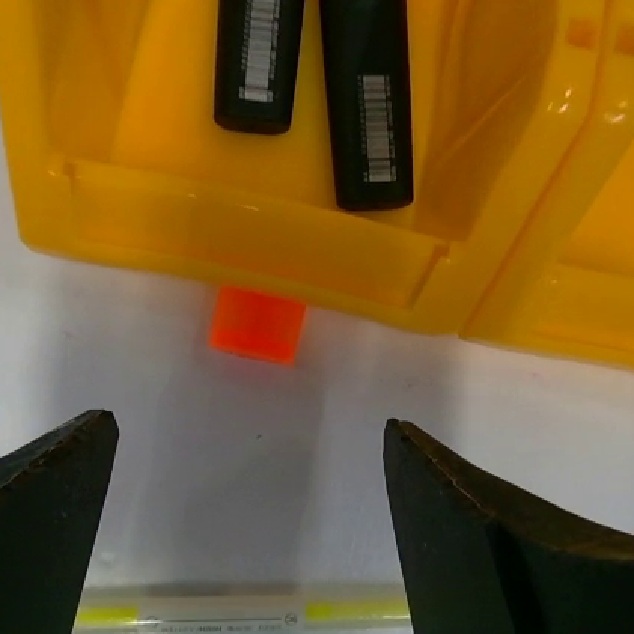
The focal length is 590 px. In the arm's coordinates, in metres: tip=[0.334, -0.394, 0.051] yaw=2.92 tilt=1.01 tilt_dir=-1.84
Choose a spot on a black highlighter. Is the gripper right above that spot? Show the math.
Black highlighter: pixel (365, 30)
Where the gripper would land: (241, 434)
Error right in the image ≈ 0.035 m
Error up in the image ≈ 0.122 m
Image right, in the arm's axes = (cos(yaw), sin(yaw)) = (cos(2.92), sin(2.92)) = (-0.976, 0.220)
Image up, in the arm's axes = (-sin(yaw), cos(yaw)) = (-0.220, -0.976)
Move = error right × image right + error up × image up = 0.035 × (-0.976, 0.220) + 0.122 × (-0.220, -0.976) = (-0.061, -0.111) m
Target = tip + move = (0.334, -0.394) + (-0.061, -0.111) = (0.273, -0.505) m
Length of the move = √((-0.061)² + (-0.111)²) = 0.127 m
Lined up (within 0.02 m)? 0.127 ≥ 0.02, so no
